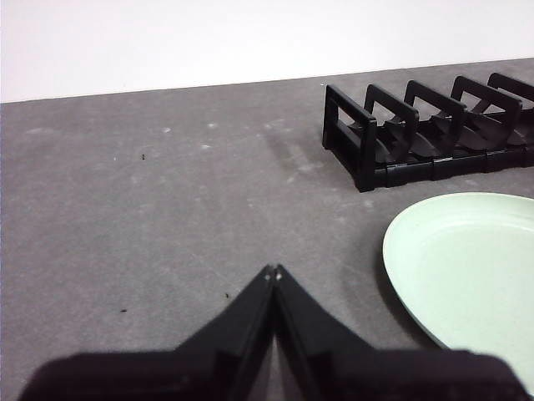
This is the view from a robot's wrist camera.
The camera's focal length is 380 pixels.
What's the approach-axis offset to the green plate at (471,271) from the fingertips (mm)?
131 mm
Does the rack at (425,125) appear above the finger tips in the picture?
yep
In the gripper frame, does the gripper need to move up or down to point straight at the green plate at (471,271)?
down
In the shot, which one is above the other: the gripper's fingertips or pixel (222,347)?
the gripper's fingertips
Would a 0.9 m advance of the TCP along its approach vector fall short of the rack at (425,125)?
nope
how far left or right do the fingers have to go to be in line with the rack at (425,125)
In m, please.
right by 0.194 m
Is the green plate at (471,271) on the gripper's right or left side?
right
